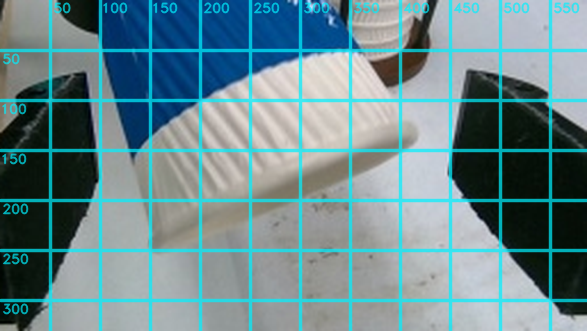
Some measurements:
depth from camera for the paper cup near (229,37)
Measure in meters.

around 0.105m

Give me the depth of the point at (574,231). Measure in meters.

around 0.081m

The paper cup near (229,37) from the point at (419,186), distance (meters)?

around 0.209m

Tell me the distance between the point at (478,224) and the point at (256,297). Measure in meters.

around 0.125m

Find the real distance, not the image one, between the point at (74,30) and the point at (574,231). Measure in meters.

around 0.382m

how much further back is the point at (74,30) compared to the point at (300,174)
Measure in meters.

around 0.274m

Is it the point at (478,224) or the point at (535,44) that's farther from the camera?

the point at (535,44)

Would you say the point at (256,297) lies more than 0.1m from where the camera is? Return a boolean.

true

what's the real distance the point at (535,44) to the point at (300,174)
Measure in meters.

around 0.364m

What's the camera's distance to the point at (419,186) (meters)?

around 0.293m

